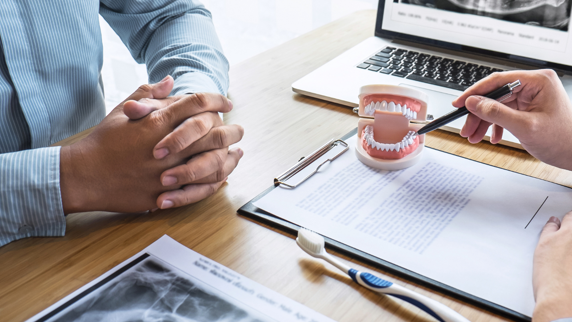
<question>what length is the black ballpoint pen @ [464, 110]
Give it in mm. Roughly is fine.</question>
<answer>126</answer>
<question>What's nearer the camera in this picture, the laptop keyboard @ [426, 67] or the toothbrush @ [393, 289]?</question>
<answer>toothbrush</answer>
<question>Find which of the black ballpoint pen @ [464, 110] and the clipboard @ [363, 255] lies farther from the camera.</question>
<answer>black ballpoint pen</answer>
